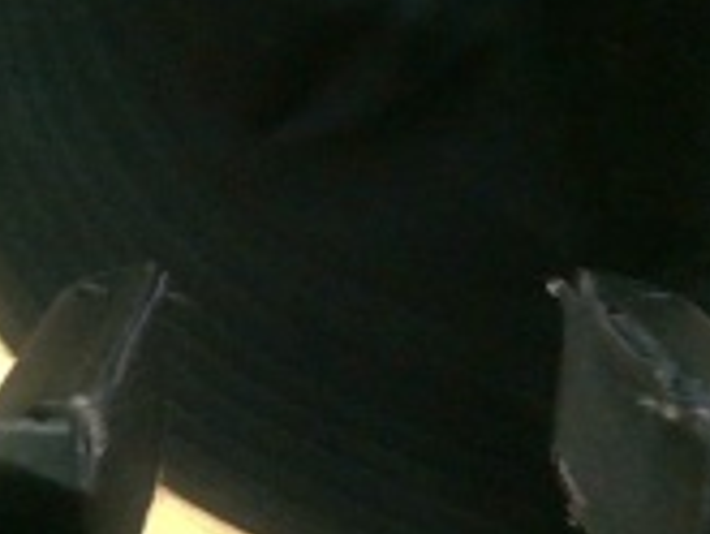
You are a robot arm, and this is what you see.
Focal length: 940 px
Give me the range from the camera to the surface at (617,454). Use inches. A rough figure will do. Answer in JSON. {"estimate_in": 4}
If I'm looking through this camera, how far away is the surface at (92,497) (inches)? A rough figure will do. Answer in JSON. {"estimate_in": 3}
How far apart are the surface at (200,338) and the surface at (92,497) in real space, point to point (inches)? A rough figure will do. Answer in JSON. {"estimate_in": 6}
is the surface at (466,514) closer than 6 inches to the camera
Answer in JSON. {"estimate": false}
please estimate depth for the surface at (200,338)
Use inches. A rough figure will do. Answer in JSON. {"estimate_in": 9}
